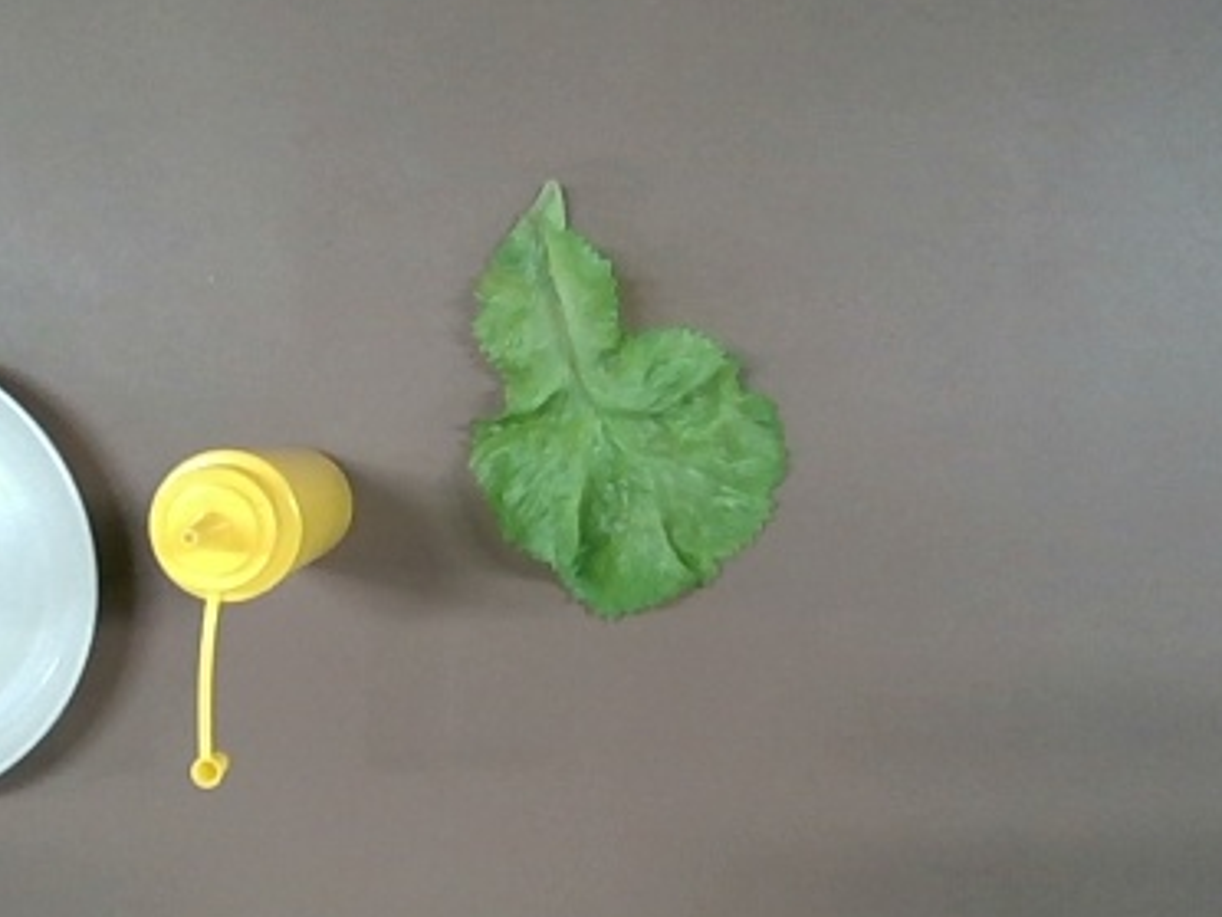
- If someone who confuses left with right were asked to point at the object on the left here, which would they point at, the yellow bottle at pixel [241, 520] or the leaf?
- the leaf
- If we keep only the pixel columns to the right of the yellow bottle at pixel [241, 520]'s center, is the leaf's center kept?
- yes
